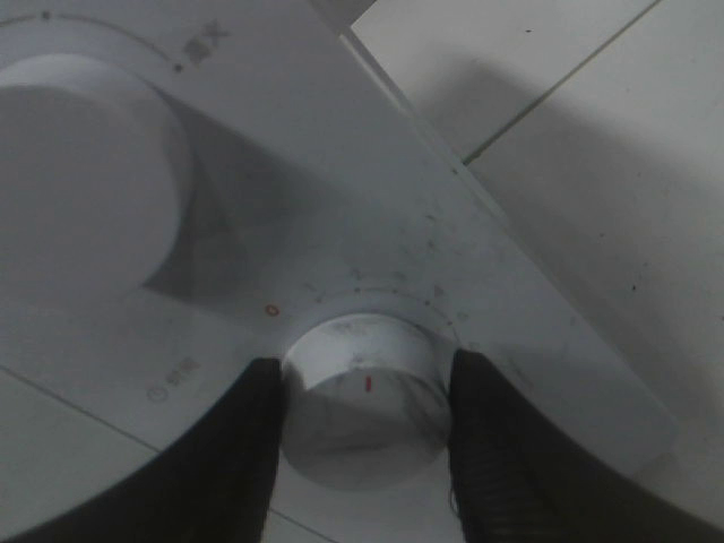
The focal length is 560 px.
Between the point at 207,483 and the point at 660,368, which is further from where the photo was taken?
the point at 660,368

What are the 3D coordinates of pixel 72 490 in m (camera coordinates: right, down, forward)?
(-0.069, 0.057, 0.136)

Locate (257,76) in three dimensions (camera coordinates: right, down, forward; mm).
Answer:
(-18, -30, 98)

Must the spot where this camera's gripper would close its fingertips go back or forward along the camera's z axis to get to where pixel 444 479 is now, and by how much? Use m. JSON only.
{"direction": "forward", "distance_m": 0.035}

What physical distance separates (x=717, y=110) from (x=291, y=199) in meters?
0.247

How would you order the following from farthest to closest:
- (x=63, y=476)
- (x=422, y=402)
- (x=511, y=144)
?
(x=511, y=144) > (x=63, y=476) > (x=422, y=402)

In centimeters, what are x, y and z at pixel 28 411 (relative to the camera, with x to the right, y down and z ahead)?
(-7.2, 3.5, 12.3)

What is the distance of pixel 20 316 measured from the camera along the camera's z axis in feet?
0.369

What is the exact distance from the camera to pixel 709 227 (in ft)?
0.749

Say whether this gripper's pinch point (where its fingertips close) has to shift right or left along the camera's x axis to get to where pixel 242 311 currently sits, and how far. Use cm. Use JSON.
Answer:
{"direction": "left", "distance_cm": 2.5}

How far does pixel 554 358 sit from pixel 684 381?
85 millimetres

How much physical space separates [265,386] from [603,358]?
90 mm

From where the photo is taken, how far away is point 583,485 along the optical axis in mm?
72

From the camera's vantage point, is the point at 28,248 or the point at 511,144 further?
the point at 511,144

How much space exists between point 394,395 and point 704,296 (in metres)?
0.155

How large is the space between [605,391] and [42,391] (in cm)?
13.6

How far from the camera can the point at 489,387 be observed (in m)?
0.100

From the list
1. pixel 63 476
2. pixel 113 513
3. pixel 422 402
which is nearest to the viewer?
pixel 113 513

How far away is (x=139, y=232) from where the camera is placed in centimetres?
9.0

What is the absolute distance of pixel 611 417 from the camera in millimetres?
156

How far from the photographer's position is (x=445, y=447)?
0.120 m

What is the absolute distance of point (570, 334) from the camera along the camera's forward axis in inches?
5.45

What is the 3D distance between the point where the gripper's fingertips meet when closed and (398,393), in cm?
1.1

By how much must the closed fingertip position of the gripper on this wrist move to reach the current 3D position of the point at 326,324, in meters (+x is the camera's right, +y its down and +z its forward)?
(-0.008, -0.015, 0.003)

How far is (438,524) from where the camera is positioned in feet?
0.540

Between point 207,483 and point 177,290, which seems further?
point 177,290

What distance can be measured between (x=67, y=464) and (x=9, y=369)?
2.9cm
